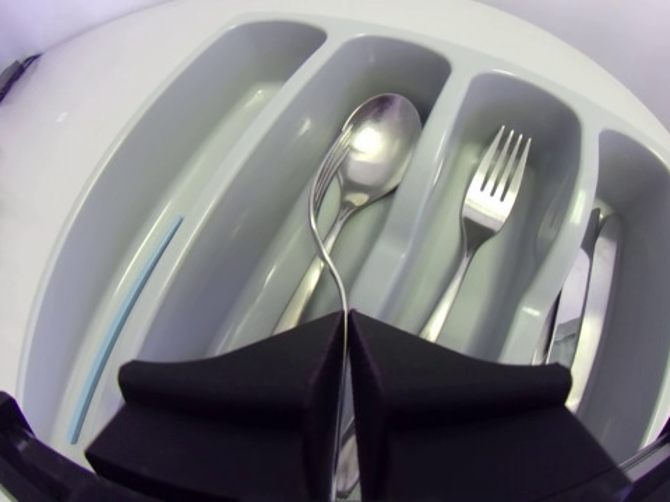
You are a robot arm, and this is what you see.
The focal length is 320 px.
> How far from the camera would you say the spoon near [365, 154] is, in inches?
6.0
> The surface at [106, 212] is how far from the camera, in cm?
14.3
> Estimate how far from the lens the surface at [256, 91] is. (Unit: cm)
19.9
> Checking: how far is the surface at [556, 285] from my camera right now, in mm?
102
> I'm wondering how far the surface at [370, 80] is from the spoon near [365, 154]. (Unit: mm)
43
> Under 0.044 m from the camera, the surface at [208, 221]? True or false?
false
